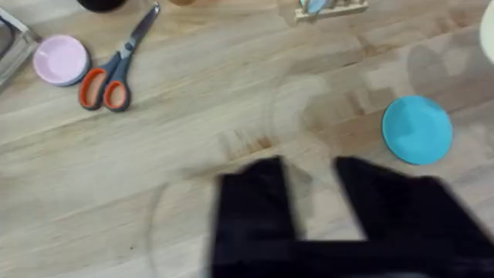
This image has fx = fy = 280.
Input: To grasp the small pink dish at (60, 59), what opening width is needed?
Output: Around 8.6 centimeters
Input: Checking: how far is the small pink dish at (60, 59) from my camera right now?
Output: Around 44.5 centimeters
